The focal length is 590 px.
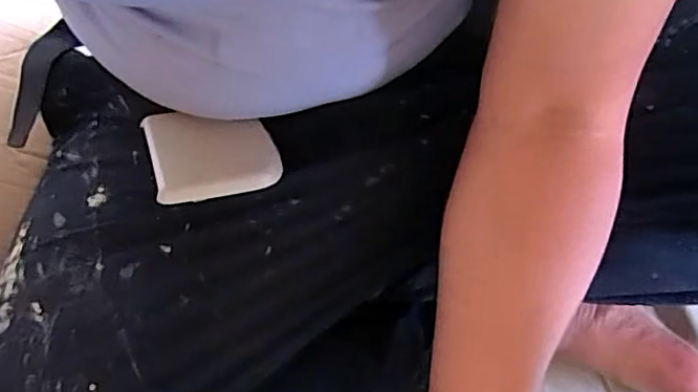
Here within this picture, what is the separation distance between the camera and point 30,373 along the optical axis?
0.353 metres

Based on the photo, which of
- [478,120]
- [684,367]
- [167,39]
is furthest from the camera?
[684,367]

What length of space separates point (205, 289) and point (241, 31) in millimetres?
165

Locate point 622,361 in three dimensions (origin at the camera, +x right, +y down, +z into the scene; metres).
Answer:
(0.216, 0.131, 0.465)

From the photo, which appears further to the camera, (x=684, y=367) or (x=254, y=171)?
(x=684, y=367)

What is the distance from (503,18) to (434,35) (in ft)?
0.244

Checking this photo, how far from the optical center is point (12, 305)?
38.1cm

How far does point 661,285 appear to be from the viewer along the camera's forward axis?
1.381ft

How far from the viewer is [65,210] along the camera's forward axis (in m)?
0.412

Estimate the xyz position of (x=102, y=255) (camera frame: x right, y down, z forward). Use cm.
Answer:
(-16.4, 3.9, 39.0)

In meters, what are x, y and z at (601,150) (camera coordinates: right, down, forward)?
(0.150, -0.027, 0.350)

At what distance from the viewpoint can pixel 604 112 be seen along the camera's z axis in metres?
0.343

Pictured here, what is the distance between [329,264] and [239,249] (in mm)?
61

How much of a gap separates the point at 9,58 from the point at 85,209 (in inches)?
8.71

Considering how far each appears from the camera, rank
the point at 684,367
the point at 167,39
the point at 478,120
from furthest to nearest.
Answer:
the point at 684,367
the point at 478,120
the point at 167,39

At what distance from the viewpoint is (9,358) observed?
14.16 inches

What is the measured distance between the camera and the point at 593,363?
0.482 metres

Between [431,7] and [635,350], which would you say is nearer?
[431,7]

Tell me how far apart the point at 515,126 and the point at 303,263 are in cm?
16.4

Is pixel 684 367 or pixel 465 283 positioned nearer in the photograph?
pixel 465 283

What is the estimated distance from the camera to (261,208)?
15.96 inches

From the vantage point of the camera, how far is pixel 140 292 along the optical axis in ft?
1.245

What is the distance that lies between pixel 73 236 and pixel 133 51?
13.1 centimetres
